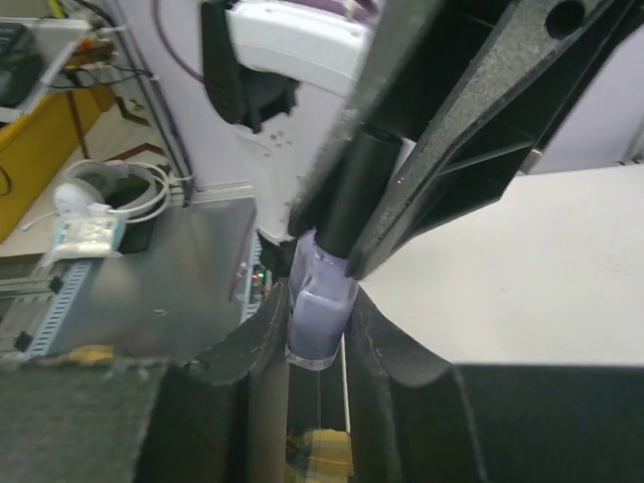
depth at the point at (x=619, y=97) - 77.8 cm
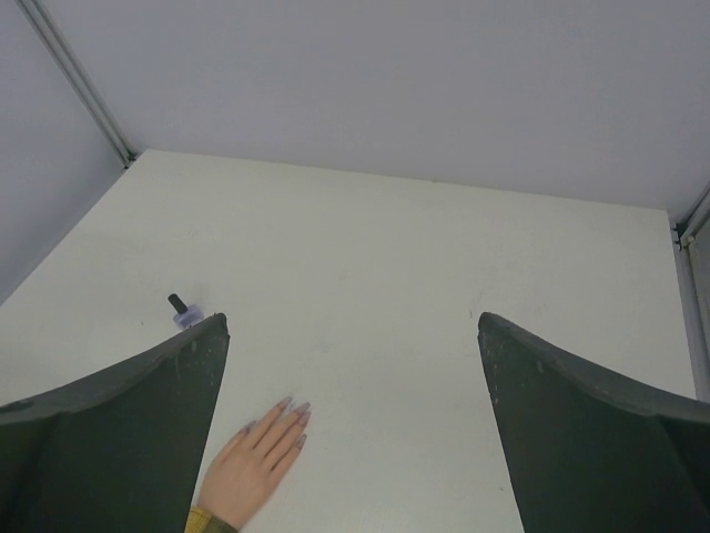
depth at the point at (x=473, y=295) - 67.6 cm
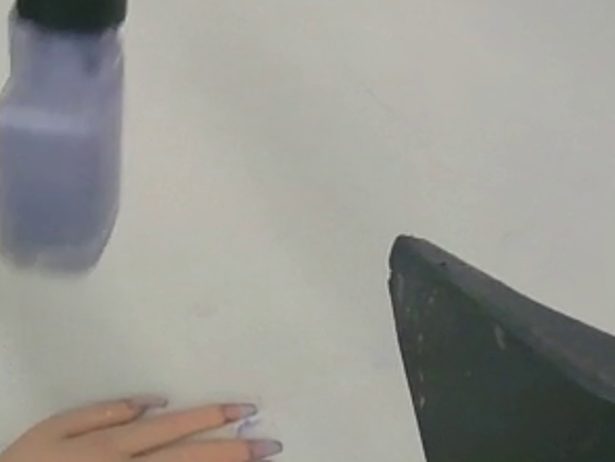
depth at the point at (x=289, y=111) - 63.5 cm
